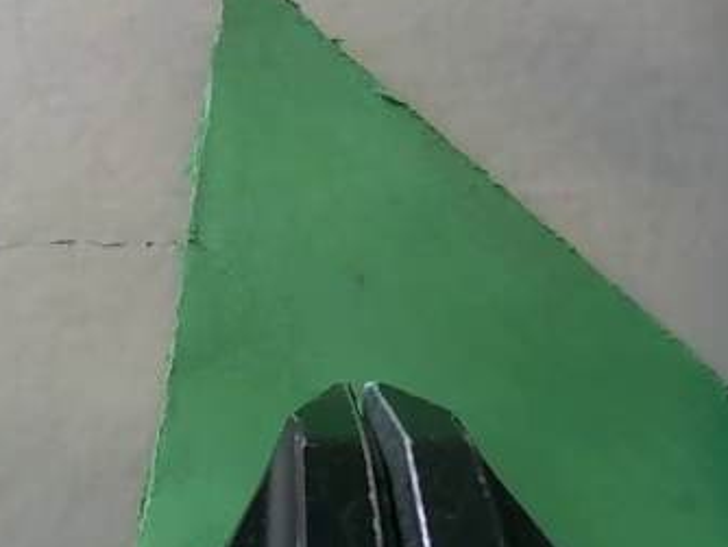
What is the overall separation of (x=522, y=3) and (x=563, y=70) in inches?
0.60

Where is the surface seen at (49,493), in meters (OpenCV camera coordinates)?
(-0.037, 0.026, 0.097)

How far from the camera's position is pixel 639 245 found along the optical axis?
124 mm

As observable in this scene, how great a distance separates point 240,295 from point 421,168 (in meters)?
0.032

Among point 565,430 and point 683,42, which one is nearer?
point 565,430

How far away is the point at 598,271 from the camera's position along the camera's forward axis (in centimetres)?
11.8

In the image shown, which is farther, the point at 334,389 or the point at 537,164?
the point at 537,164

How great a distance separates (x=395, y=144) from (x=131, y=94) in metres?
0.041

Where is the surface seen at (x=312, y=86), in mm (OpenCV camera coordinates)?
(-8, -27, 128)

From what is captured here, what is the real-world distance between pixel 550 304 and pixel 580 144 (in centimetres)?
3.0

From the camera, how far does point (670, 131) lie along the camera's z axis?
136mm

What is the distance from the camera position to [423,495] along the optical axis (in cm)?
6.8

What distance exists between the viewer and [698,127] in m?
0.136

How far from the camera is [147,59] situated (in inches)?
5.30

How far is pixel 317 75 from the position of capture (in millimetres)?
129

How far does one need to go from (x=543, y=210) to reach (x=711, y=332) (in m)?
0.027

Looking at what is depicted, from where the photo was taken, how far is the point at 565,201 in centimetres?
12.6

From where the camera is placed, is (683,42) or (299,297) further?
(683,42)

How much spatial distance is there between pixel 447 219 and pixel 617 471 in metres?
0.040

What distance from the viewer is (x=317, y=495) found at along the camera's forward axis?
68 millimetres

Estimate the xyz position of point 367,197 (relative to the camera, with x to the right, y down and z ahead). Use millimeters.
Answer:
(0, -10, 120)
